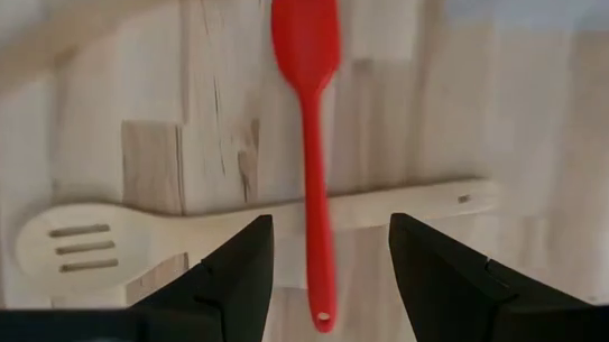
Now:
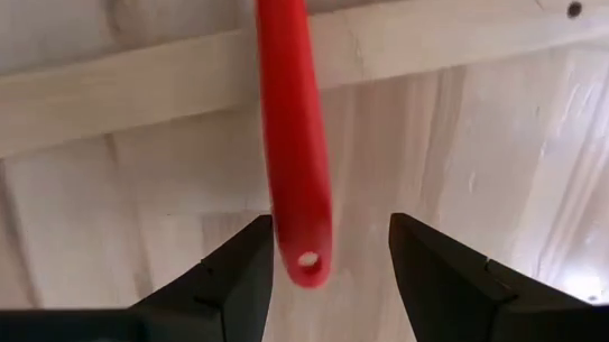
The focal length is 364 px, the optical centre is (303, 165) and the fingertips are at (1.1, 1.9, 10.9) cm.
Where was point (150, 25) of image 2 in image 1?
[261, 197]
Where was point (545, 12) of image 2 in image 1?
[446, 200]
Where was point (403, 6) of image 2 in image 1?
[376, 195]
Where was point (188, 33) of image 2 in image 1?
[276, 200]
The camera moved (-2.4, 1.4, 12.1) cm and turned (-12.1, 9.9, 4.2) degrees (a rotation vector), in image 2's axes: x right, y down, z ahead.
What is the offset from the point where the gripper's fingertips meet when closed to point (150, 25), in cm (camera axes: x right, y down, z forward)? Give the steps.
In image 1: (261, 197)
Lens distortion: small
Without the rotation = (261, 197) rotated by (12.1, -9.9, -4.2) degrees = (195, 125)
Parallax in y = 125 - 25 = 100 px
Pixels from centre = 125 - 165 = -40 px
Depth = (focal length * move down - pixels from centre * move ahead) / parallax = (364 * 1.4 - (-40) * 12.1) / 100 = (509.6 - (-484)) / 100 = 993.6 / 100 = 9.9 cm
Right of the camera = (x - centre x) * depth / focal length = (150 - 303) * 9.9 / 364 = -4.2 cm
Down from the camera = (y - centre y) * depth / focal length = (25 - 165) * 9.9 / 364 = -3.8 cm
From the fingertips = (right, down, depth) - fingertips = (-4.2, -3.8, 9.9) - (1.1, 1.9, 10.9) = (-5.3, -5.7, -1.0) cm
Would the fingertips close on that exact spot? no
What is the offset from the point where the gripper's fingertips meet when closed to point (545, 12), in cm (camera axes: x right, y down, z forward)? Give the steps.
In image 1: (446, 200)
Lens distortion: small
Without the rotation = (446, 200) rotated by (12.1, -9.9, -4.2) degrees = (377, 115)
Parallax in x = 377 - 545 = -168 px
Pixels from centre = 377 - 303 = 74 px
Depth = (focal length * move right - pixels from centre * move ahead) / parallax = (364 * (-2.4) - 74 * 12.1) / (-168) = (-873.6 - 895.4) / (-168) = -1769 / (-168) = 10.5 cm
Right of the camera = (x - centre x) * depth / focal length = (545 - 303) * 10.5 / 364 = 7.0 cm
Down from the camera = (y - centre y) * depth / focal length = (12 - 165) * 10.5 / 364 = -4.4 cm
From the fingertips = (right, down, depth) - fingertips = (7.0, -4.4, 10.5) - (1.1, 1.9, 10.9) = (5.9, -6.3, -0.4) cm
Would the fingertips close on that exact spot? no
